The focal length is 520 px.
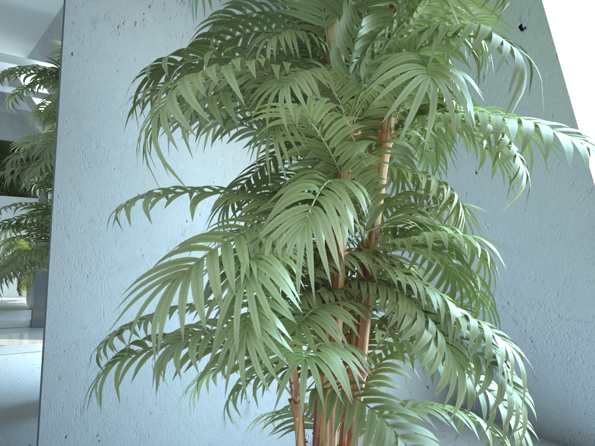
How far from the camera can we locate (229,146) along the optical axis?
2126mm

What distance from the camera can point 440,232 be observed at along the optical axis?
95 centimetres

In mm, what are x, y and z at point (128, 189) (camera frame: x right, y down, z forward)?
(-617, -122, 1884)

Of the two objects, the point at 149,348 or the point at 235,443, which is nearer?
the point at 149,348

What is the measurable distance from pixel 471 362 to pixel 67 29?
5.40 feet

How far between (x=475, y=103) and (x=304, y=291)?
0.64 m

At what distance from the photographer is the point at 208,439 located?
209 cm

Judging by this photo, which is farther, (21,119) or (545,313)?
(545,313)

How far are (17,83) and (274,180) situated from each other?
1.07 meters

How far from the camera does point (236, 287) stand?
72cm

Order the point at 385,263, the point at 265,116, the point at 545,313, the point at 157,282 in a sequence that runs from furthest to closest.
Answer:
the point at 545,313
the point at 385,263
the point at 265,116
the point at 157,282

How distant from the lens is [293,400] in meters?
1.08

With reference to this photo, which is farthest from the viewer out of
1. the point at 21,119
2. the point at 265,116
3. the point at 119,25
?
the point at 119,25

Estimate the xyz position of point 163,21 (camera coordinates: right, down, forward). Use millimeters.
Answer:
(-507, -765, 1951)

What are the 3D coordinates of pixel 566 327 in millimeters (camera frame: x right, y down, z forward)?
(1081, 422, 2072)

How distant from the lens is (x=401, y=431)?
2583 millimetres

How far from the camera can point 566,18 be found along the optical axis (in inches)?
59.8

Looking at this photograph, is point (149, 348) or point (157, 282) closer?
point (157, 282)

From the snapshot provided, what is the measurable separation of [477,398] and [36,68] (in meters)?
2.62

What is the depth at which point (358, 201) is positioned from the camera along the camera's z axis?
3.47 feet

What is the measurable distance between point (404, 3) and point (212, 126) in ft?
1.74

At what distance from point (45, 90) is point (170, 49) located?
19.2 inches

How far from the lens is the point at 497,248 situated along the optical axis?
2.09 meters
